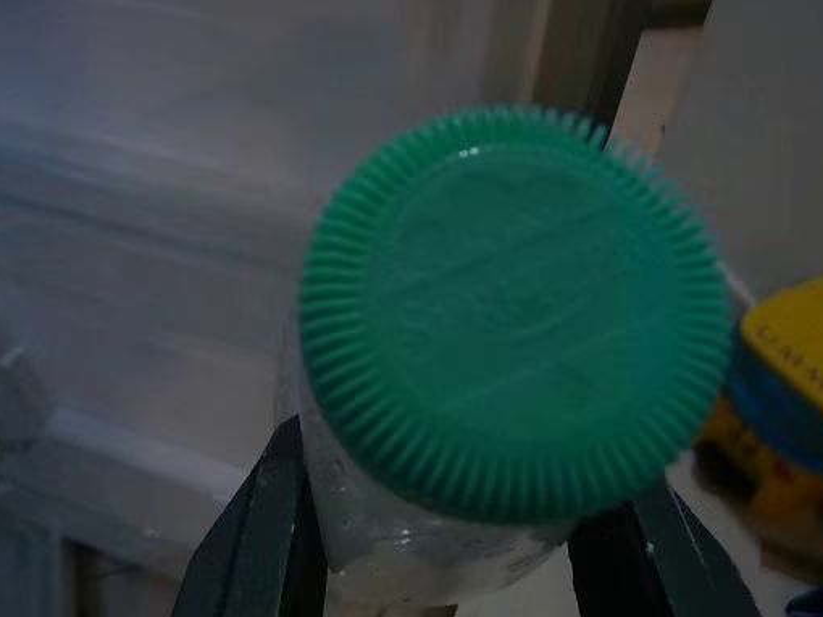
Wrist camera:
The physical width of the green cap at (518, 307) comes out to 0.04 m.
